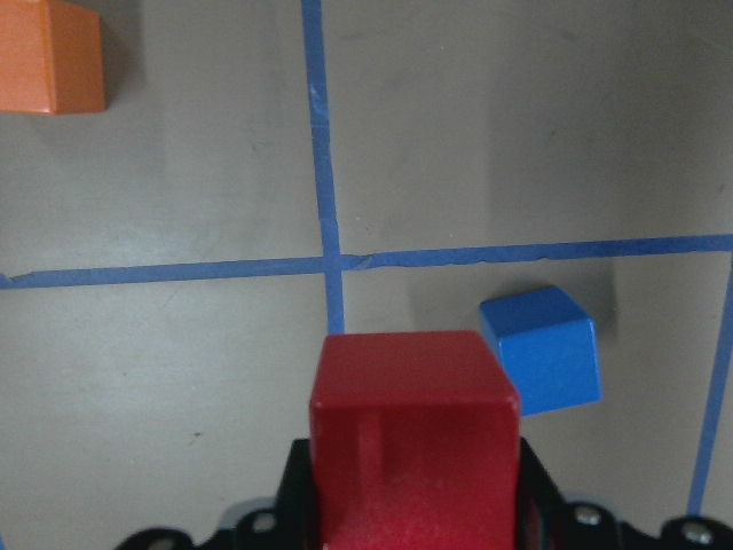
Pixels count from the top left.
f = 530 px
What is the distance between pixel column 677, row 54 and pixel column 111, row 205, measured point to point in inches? 12.3
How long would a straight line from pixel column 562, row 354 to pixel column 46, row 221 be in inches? 11.4
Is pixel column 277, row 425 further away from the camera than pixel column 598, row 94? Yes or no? Yes
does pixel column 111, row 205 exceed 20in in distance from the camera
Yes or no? No
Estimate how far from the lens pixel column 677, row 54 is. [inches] 10.8
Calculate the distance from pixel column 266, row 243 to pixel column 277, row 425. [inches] 4.7
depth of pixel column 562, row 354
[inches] 10.7
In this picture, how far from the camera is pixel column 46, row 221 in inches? 11.7
